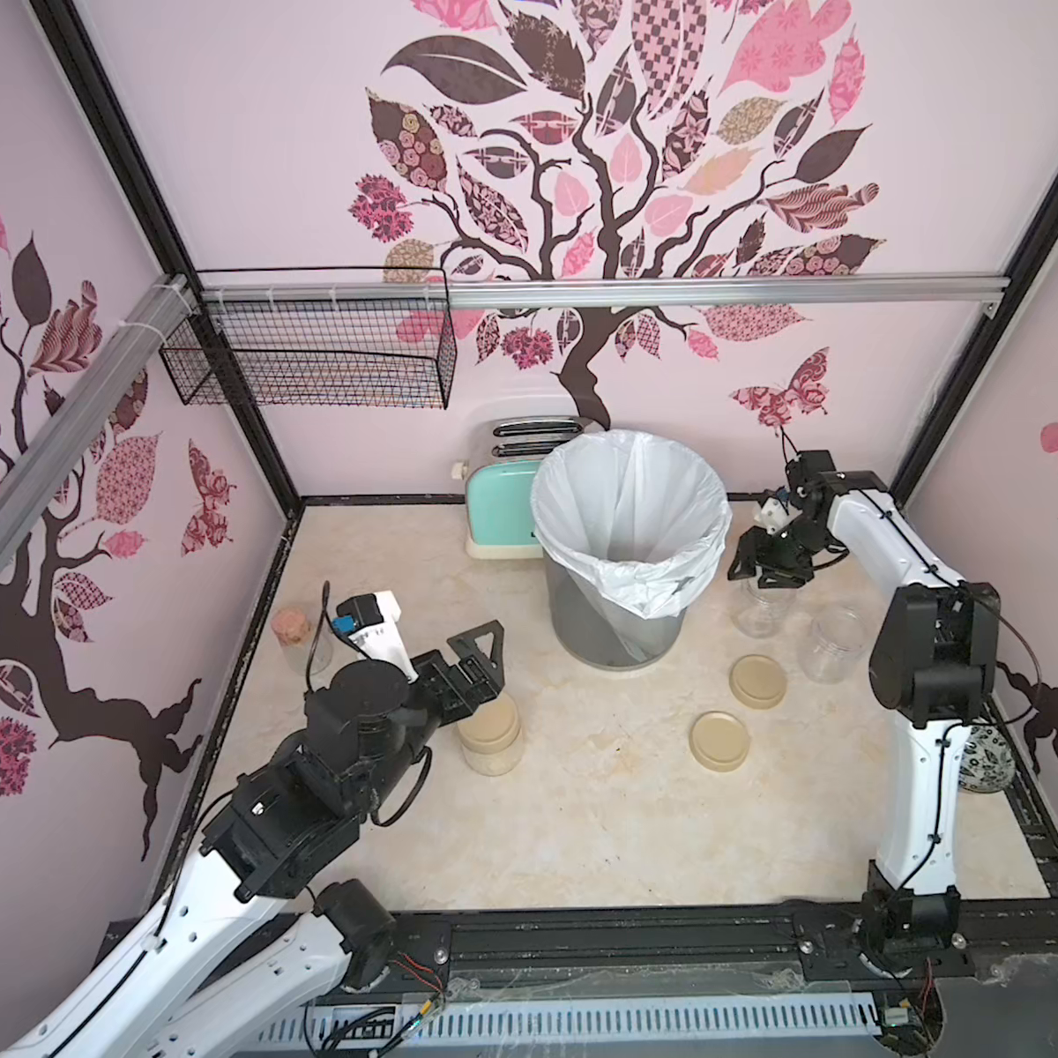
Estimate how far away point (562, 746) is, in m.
0.92
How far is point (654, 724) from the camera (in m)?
0.94
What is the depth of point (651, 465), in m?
0.95
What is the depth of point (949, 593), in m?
0.61
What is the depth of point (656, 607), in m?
0.80
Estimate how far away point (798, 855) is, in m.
0.83
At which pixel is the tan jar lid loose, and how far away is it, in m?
(757, 681), 0.983 m
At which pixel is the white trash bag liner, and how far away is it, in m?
(646, 519), 0.989 m
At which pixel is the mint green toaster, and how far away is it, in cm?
(498, 470), 102.2 cm
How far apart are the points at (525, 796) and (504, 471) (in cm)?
49.1
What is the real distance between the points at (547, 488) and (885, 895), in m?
0.63
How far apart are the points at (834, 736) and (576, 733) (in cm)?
37.6
